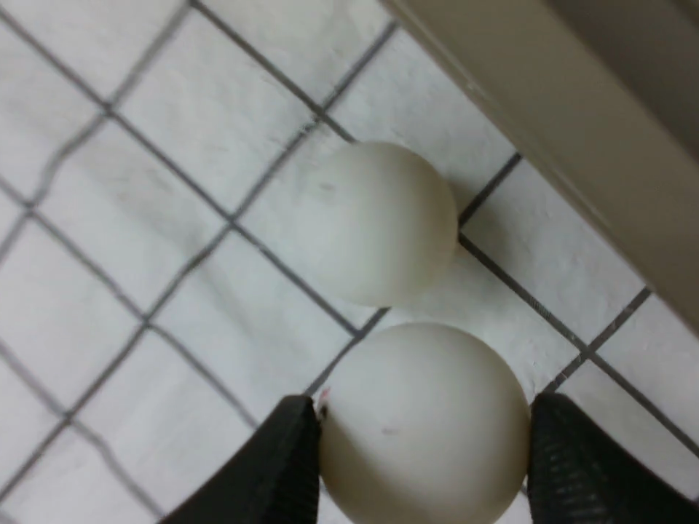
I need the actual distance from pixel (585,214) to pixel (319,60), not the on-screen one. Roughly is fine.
115 millimeters
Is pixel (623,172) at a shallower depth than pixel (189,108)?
yes
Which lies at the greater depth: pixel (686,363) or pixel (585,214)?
pixel (686,363)
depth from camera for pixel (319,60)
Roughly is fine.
185 millimeters
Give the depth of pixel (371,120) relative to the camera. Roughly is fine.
183 millimeters
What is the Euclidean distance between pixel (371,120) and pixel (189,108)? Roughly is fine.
52 millimeters
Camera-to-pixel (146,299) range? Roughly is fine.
196 millimeters
